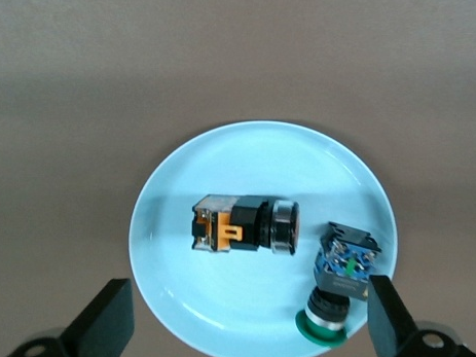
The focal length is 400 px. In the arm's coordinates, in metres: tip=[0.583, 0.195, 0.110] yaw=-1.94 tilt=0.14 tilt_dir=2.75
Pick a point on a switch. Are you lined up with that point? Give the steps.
Switch: at (244, 224)
Where the gripper would land: (263, 184)
Error right in the image: about -0.011 m
Error up in the image: about -0.013 m
Image right, in the arm's axes = (cos(yaw), sin(yaw)) = (cos(-1.94), sin(-1.94)) = (-0.361, -0.933)
Image up, in the arm's axes = (-sin(yaw), cos(yaw)) = (0.933, -0.361)
Move = error right * image right + error up * image up = -0.011 * (-0.361, -0.933) + (-0.013) * (0.933, -0.361) = (-0.008, 0.015) m
Goal = tip + move = (0.583, 0.195) + (-0.008, 0.015) = (0.575, 0.210) m
Length of the move = sqrt((-0.008)^2 + 0.015^2) = 0.017 m
Lined up (within 0.02 m)? 0.017 < 0.02, so yes
